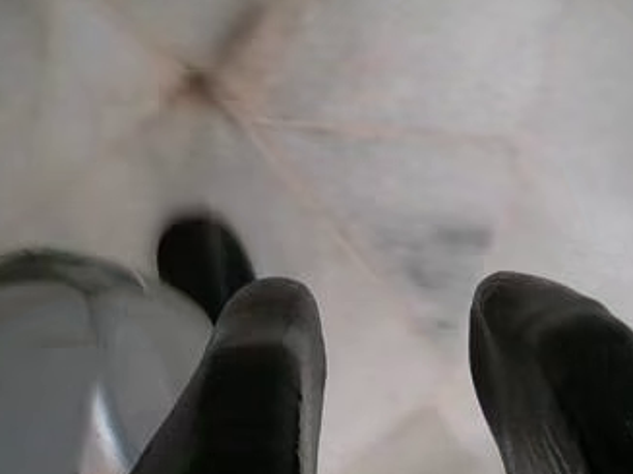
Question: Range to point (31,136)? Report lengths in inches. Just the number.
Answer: 24.6

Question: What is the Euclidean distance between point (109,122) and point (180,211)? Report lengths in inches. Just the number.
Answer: 3.6

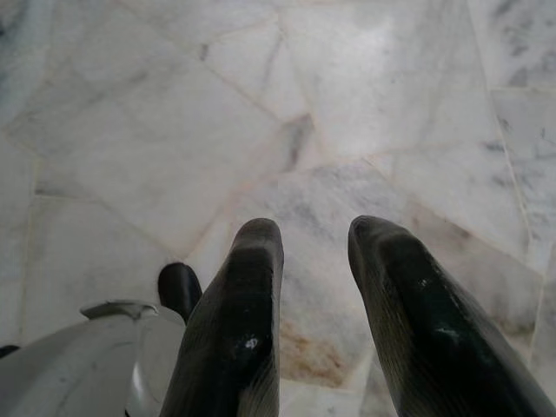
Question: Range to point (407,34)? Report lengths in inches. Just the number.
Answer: 27.6

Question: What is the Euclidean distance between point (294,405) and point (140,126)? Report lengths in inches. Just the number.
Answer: 22.8

